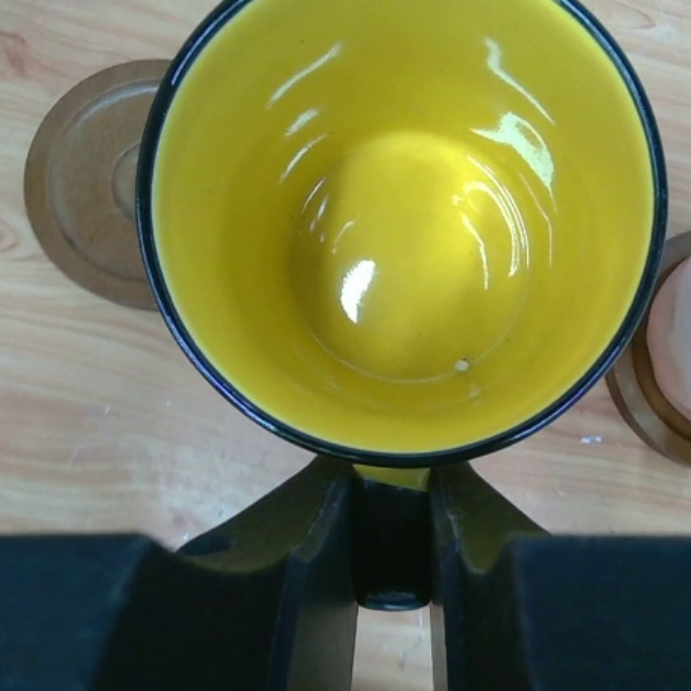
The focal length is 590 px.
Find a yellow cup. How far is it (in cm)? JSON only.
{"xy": [401, 198], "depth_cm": 14.6}
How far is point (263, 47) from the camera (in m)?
0.108
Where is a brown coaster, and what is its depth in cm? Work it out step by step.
Position in the image: (81, 166)
Edges: (86, 287), (99, 73)
Size in the image = √((99 − 86)² + (287 − 73)²) = 214 px
Physical size ≈ 9.5 cm
Distance = focal length × physical size / size in the image = 590 × 9.5 / 214 = 26.2 cm
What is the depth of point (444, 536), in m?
0.080
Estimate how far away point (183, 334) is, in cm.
10.5
